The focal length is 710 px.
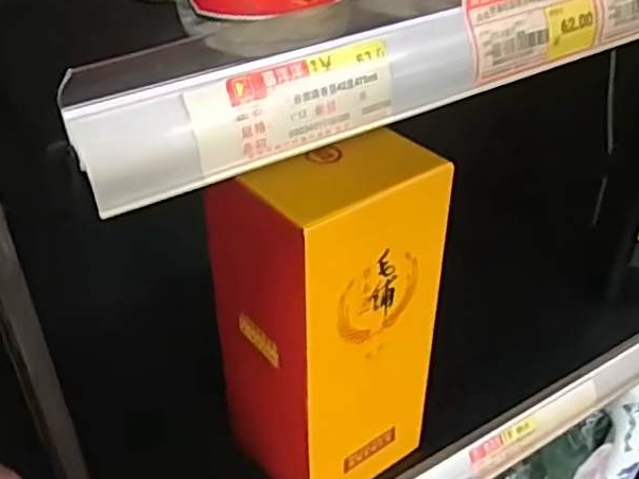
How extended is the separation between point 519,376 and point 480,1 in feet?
1.274

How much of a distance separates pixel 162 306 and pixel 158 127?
358mm

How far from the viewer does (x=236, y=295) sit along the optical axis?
16.55 inches

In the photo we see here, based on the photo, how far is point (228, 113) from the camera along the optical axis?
224mm

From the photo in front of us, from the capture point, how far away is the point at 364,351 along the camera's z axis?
40.4 cm

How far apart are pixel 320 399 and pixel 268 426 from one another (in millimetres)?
70

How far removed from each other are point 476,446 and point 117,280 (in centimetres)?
29.3

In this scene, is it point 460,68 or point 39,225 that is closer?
point 460,68

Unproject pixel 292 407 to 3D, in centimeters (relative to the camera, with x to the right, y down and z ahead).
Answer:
(-1.6, 9.7, 40.8)

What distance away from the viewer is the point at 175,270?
1.815 feet

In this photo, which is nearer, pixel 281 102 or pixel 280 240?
pixel 281 102

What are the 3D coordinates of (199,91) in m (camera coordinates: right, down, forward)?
(-0.038, -0.046, 0.220)

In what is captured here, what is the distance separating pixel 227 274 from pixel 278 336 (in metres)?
0.053

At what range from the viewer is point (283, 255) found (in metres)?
0.351

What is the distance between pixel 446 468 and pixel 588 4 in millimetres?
327

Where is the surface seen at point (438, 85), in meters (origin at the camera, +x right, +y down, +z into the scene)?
(0.045, -0.059, 0.271)

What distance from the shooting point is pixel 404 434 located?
0.478 meters

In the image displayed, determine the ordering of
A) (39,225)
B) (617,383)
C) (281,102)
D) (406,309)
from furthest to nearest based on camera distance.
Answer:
1. (617,383)
2. (39,225)
3. (406,309)
4. (281,102)

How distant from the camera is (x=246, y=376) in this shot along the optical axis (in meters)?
0.449

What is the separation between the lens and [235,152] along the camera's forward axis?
230mm

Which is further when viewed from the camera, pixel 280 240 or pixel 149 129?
pixel 280 240

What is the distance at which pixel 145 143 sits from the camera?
21.3cm

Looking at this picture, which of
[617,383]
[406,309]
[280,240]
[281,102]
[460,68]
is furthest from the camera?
[617,383]
